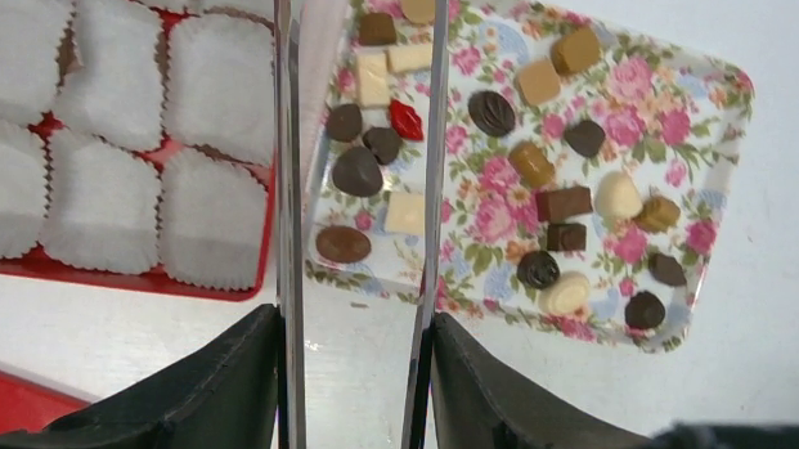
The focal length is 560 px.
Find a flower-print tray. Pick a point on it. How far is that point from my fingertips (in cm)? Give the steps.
Where the fingertips would meet: pixel (354, 321), depth ~ 14.9 cm
Flower-print tray: pixel (667, 97), depth ~ 39.9 cm
Ahead = object depth - fingertip depth = 39.9 - 14.9 = 25.0 cm
Right of the fingertips ~ 21.7 cm
Down from the fingertips ~ -13.3 cm
Straight-line distance = sqrt(ahead**2 + right**2 + down**2) = sqrt(25.0**2 + 21.7**2 + (-13.3)**2) = 35.7 cm
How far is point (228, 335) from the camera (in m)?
0.120
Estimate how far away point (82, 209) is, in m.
0.352
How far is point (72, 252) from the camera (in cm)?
34.4
